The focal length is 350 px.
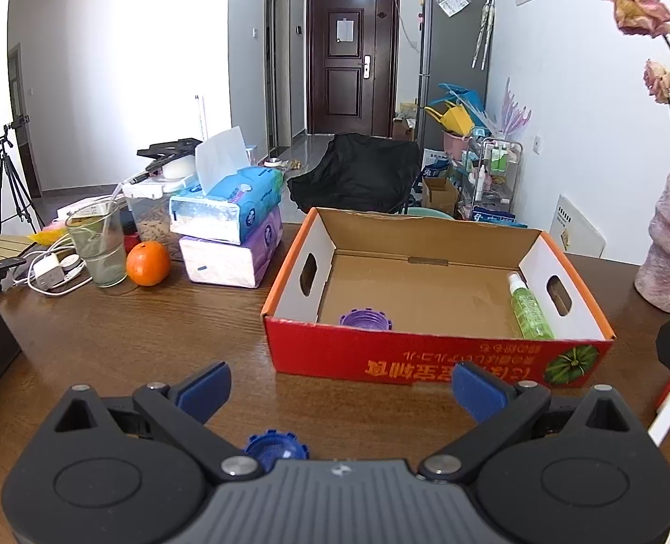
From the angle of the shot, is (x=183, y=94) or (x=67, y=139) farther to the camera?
(x=67, y=139)

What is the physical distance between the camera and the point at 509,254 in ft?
1.508

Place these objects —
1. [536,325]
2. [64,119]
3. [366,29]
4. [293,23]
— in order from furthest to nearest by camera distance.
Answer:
[366,29] → [293,23] → [64,119] → [536,325]

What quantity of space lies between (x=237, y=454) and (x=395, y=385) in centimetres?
26.7

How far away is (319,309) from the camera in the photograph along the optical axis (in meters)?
0.400

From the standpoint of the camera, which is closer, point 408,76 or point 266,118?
point 266,118

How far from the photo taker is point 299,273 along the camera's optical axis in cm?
37.0

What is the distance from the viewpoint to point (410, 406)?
11.40 inches

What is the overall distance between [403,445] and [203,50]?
9.300ft

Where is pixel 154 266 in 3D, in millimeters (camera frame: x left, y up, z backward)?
(239, 8, -419)

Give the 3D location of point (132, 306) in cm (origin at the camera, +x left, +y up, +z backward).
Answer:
(26.5, -4.4, -40.0)

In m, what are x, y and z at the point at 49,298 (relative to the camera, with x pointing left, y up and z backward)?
(0.447, -0.039, -0.407)

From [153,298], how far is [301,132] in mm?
4486

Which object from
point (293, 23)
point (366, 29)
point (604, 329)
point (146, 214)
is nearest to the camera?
point (604, 329)

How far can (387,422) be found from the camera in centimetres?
27.6

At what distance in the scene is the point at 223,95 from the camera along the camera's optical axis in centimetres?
233.9

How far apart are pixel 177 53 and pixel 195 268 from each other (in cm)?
266.4

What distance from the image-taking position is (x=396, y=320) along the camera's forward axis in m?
0.387

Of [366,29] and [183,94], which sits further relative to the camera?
[366,29]

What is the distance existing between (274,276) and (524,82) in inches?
79.09

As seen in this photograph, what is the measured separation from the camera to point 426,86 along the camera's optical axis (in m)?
2.510

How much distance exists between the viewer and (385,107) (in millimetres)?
4197

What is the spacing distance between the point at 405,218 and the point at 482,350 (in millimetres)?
234
